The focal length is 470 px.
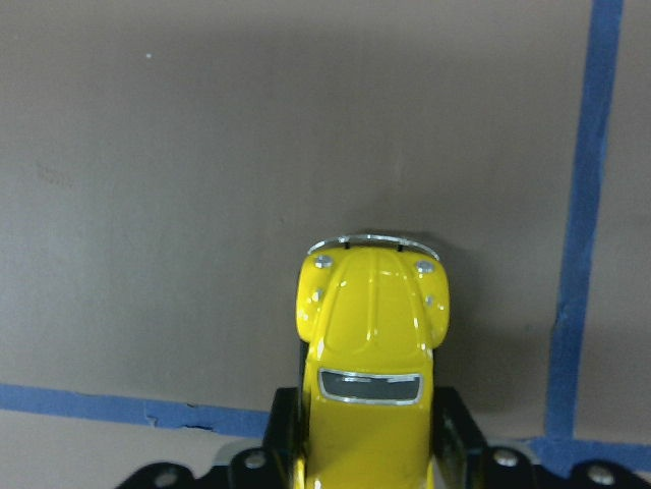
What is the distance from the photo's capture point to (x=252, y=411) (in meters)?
0.171

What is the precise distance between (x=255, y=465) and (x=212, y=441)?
0.235ft

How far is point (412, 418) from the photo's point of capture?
127 millimetres

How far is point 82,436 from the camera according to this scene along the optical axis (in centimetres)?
17.5

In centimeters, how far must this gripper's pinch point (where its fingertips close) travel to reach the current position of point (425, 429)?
3.6

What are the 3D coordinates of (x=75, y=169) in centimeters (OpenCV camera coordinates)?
(-9.1, -2.7, 16.8)

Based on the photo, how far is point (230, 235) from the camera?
0.547ft

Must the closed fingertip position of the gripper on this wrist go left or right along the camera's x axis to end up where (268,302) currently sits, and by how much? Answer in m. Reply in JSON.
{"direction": "left", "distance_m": 0.034}

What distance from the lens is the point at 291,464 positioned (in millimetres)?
124

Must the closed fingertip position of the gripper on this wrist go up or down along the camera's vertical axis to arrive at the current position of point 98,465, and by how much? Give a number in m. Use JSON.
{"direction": "down", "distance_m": 0.025}

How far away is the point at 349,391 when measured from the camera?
128 mm

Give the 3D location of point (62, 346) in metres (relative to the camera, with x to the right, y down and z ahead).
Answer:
(-0.099, 0.038, 0.173)

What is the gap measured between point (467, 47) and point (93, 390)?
180 millimetres

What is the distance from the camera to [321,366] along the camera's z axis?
130 millimetres

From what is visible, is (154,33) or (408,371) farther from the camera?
(154,33)

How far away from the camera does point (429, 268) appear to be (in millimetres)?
138

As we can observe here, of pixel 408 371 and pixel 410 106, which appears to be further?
pixel 410 106

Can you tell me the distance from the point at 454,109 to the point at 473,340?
0.080m

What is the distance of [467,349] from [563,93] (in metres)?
0.093

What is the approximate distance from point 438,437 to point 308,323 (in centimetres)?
5.4

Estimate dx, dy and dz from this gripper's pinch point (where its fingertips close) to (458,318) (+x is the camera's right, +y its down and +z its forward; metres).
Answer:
(0.033, -0.032, 0.004)

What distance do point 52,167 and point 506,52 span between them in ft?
0.535

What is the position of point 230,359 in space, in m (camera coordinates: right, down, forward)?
(-0.036, 0.042, 0.170)

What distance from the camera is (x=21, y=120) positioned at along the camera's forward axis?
0.551 feet
